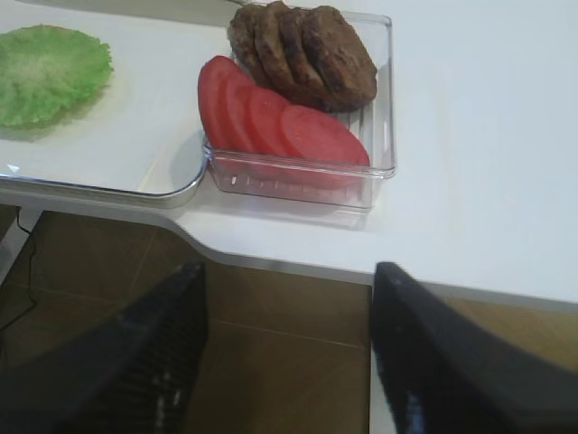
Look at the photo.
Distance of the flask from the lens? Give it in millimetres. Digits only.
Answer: Not in this picture
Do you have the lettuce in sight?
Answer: Yes
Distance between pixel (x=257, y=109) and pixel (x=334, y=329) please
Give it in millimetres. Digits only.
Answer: 822
